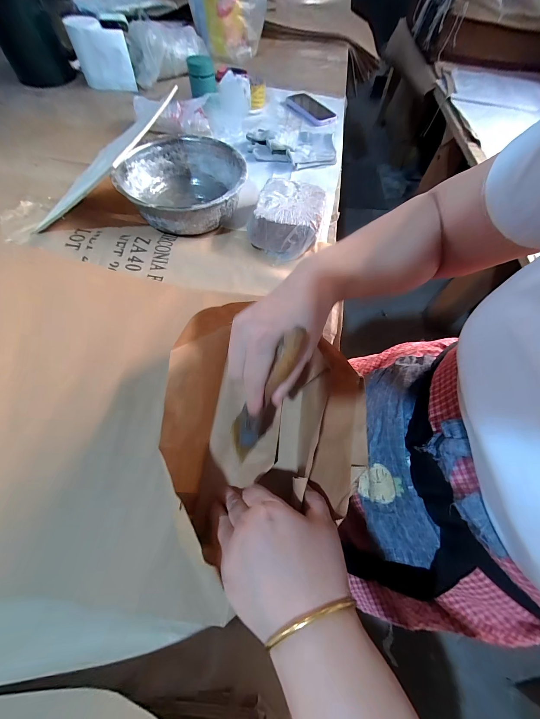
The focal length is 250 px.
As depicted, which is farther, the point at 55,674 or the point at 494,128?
the point at 494,128

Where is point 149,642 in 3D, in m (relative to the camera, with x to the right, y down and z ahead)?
(-0.108, 0.254, 0.227)

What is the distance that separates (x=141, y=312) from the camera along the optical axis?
1.131 ft

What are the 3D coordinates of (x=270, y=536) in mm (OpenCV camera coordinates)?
(0, 126, 180)

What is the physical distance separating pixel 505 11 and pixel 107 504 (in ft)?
7.152

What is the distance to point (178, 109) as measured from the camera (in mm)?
605

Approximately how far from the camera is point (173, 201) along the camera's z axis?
0.485m

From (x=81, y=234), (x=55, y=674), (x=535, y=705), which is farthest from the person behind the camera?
(x=535, y=705)

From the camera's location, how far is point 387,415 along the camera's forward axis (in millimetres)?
298

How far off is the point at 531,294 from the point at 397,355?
0.818 feet

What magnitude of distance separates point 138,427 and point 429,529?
12.91 inches

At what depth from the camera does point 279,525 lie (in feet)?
0.604

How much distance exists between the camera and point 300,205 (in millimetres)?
427

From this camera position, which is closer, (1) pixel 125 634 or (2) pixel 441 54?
(1) pixel 125 634

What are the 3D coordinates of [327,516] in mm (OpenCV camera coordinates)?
(46, 127, 203)

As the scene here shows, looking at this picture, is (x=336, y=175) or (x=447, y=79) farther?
(x=447, y=79)

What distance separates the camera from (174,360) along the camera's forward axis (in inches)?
10.47

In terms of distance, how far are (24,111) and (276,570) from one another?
1.066 m

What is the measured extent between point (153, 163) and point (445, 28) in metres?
1.514

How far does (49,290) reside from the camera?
13.84 inches

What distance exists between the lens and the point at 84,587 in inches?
8.39

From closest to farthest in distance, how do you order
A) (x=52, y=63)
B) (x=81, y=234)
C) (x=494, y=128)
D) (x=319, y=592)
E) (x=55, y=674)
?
(x=319, y=592) → (x=55, y=674) → (x=81, y=234) → (x=52, y=63) → (x=494, y=128)

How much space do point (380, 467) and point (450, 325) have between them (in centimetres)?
121.5
